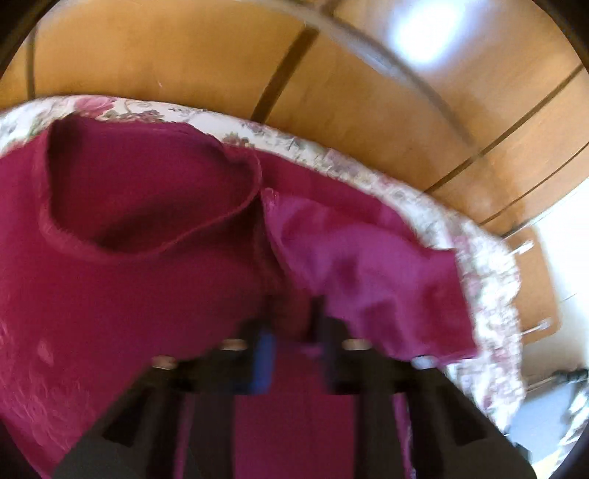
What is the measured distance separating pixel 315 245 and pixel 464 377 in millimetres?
310

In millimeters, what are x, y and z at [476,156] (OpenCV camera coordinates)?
(354, -174, 309)

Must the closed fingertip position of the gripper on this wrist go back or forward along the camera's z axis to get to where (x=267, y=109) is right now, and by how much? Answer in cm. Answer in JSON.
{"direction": "forward", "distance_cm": 11.2}

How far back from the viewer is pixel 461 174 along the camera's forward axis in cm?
35.8

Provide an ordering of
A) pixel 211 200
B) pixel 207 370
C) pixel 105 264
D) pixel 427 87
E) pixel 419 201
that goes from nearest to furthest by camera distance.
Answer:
pixel 207 370 → pixel 105 264 → pixel 211 200 → pixel 427 87 → pixel 419 201

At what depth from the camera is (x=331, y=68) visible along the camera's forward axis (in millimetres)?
194

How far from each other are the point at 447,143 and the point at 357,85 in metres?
0.20

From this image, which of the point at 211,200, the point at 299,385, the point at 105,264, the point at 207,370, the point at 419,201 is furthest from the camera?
the point at 419,201

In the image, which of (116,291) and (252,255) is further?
(252,255)

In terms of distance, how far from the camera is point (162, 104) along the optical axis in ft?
0.61

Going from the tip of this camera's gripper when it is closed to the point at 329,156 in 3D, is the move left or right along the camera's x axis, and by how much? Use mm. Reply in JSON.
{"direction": "right", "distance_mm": 43}

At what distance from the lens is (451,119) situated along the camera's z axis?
0.25m

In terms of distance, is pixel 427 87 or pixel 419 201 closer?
pixel 427 87

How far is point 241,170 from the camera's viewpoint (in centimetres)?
15.0

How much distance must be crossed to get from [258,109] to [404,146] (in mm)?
226

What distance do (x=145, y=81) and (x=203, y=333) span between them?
273 millimetres

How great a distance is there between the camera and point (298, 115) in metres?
0.25

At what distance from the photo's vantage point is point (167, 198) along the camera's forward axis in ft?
0.40

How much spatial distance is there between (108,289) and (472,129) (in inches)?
19.09

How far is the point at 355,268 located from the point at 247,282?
0.228 ft

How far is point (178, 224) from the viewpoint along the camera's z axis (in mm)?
121

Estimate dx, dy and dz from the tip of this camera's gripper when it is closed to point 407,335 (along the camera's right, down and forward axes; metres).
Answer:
(0.083, 0.031, 0.012)

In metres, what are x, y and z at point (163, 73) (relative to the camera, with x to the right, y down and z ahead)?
(-0.146, -0.192, 0.167)

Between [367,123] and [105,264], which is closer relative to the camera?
[105,264]

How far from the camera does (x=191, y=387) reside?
62 millimetres

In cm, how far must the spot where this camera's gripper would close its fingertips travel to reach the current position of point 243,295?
3.0

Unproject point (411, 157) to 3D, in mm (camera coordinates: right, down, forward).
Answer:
(196, -148, 324)
